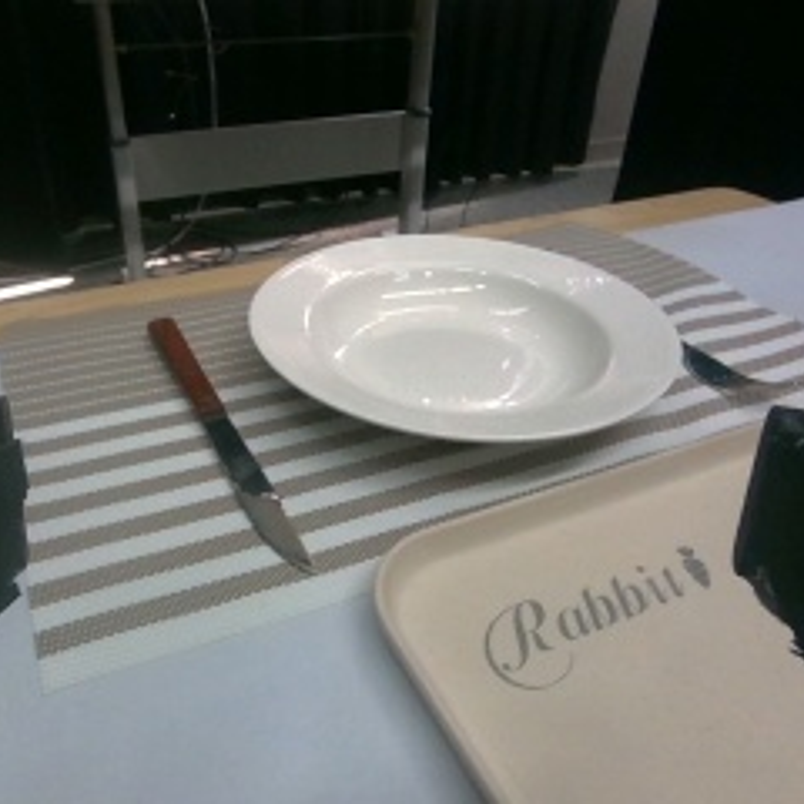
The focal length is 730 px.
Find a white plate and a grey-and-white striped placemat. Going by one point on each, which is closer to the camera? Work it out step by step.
White plate: pixel (467, 340), depth ≈ 40.7 cm
Grey-and-white striped placemat: pixel (155, 577), depth ≈ 27.2 cm
Compare the depths: 27.2 < 40.7
Answer: grey-and-white striped placemat
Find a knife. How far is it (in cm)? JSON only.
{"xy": [259, 500], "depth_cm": 30.5}
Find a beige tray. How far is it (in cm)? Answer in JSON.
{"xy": [614, 695], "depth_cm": 22.9}
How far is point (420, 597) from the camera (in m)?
0.261
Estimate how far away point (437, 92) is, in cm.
238.3
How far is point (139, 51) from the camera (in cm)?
175.9
